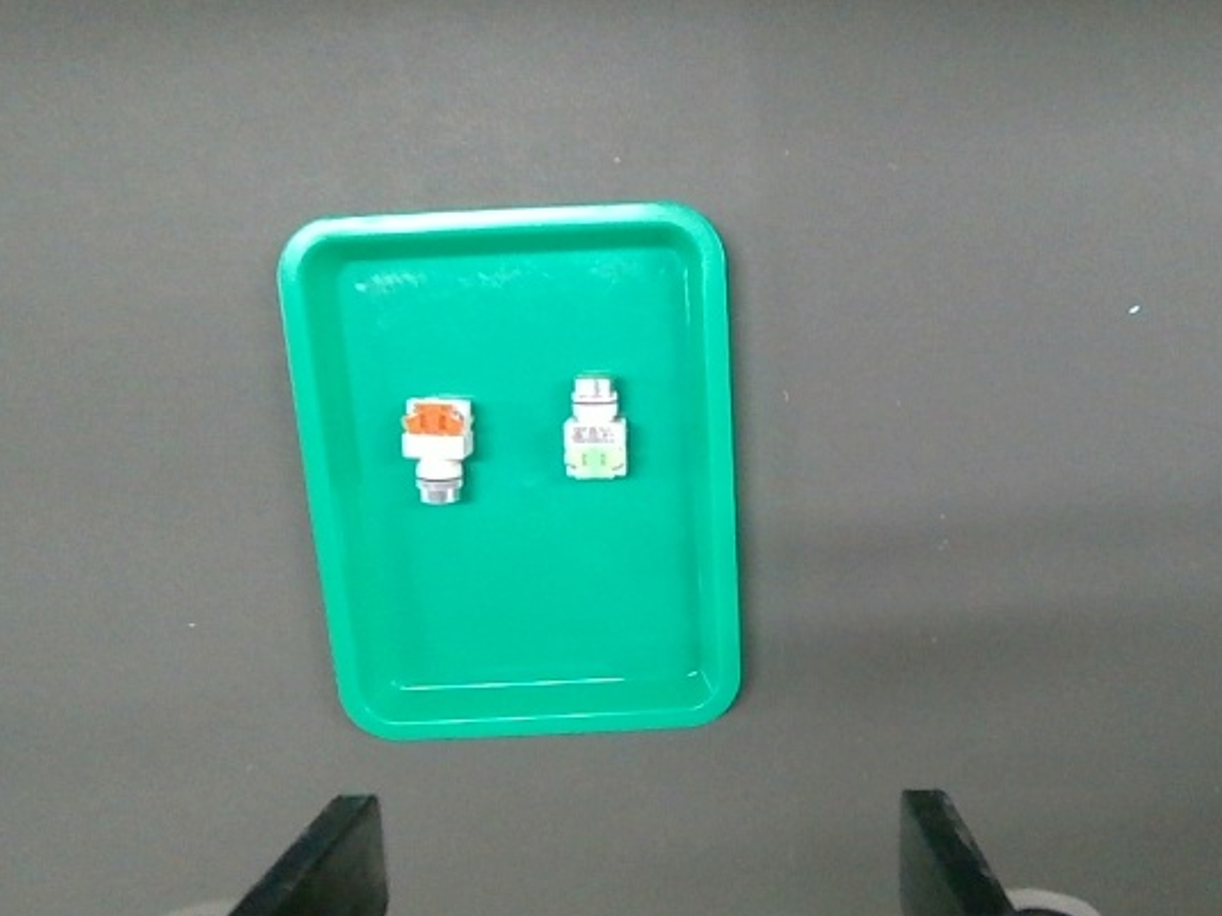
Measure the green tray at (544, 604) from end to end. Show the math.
Physical span ≈ 33.2 cm
Edge pixels: (499, 210), (525, 732)
Span in pixels = √((525 − 499)² + (732 − 210)²) = 523 px
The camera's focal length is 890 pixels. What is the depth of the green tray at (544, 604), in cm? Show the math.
Distance from the camera = focal length × physical span ÷ span in pixels = 890 × 33.2 ÷ 523 = 56.5 cm
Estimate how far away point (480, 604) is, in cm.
59.6
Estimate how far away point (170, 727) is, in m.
0.616
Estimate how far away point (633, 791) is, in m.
0.632
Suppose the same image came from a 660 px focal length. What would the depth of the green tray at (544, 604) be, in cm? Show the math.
Distance from the camera = focal length × physical span ÷ span in pixels = 660 × 33.2 ÷ 523 = 41.9 cm
